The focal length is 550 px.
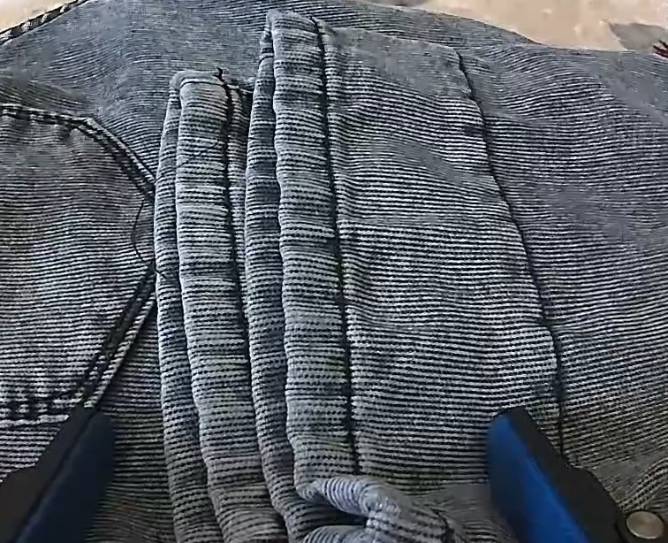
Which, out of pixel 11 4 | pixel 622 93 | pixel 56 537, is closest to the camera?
pixel 56 537

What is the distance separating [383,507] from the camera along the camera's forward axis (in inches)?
3.43

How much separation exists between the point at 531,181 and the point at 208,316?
3.85 inches

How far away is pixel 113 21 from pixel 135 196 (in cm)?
9.0

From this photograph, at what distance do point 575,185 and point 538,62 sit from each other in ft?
0.18

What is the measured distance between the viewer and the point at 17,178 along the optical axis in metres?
0.13

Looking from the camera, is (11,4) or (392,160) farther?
(11,4)

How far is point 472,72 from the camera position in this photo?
0.17 m

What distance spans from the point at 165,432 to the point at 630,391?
110 mm

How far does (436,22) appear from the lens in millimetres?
184

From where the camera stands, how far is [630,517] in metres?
0.07

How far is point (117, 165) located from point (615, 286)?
0.465 feet

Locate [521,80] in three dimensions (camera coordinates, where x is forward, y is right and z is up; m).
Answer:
(0.171, 0.065, 0.065)

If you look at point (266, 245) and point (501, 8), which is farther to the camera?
point (501, 8)

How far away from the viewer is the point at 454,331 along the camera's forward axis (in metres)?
0.12

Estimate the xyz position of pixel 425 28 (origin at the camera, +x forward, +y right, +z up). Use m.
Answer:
(0.181, 0.034, 0.087)

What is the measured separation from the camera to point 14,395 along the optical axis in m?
0.10

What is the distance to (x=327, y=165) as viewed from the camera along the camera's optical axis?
139 millimetres

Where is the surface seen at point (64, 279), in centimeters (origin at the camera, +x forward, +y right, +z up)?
(12.2, -6.6, -0.2)

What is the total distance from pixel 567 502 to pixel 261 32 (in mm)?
170

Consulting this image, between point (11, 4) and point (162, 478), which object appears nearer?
point (162, 478)

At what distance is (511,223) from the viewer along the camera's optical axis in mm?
140

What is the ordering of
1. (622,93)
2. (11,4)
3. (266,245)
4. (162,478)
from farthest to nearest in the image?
(11,4)
(622,93)
(266,245)
(162,478)
